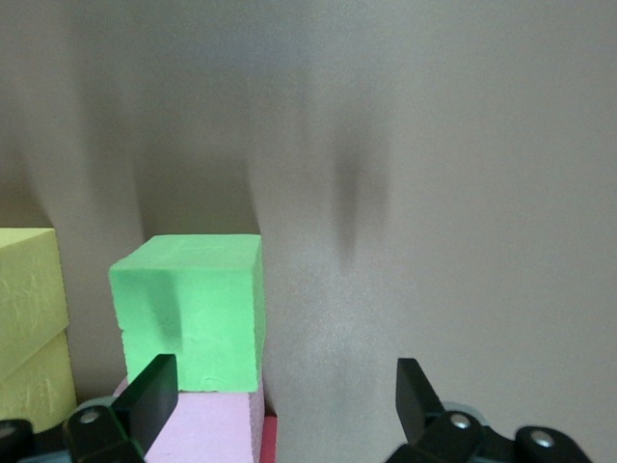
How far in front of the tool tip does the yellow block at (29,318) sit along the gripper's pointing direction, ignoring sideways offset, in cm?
Approx. 2.4 cm
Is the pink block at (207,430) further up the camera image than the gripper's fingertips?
No
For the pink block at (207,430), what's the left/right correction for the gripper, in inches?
Left: 1.5 in
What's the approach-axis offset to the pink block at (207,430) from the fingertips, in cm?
Approx. 0.6 cm
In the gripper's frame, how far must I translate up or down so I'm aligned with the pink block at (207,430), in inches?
Down: 1.2 in
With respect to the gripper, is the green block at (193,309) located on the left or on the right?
Left
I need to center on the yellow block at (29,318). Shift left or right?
Left
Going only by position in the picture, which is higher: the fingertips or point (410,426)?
The fingertips
